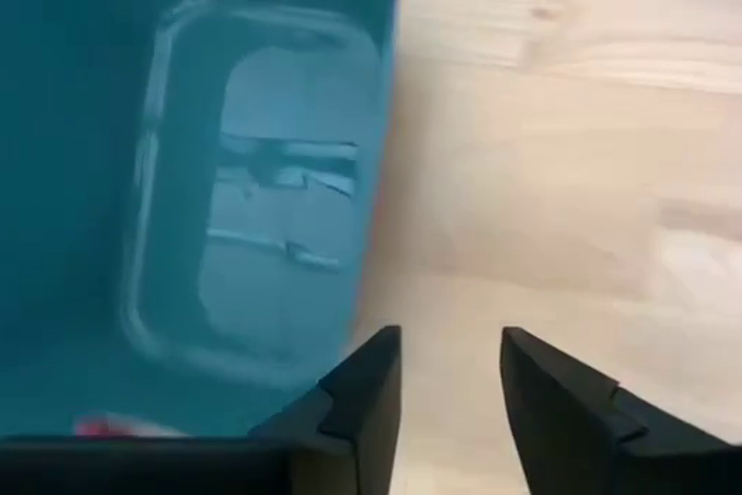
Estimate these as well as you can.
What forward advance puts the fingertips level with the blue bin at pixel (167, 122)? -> In the pointing direction, the distance still to close between the jaws and the blue bin at pixel (167, 122) is 13.7 centimeters.
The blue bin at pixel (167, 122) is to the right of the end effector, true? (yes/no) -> No
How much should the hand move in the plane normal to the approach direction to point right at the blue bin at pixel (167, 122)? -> The in-plane displacement from the gripper axis to the blue bin at pixel (167, 122) amounts to 12.9 centimeters left and 4.1 centimeters up.
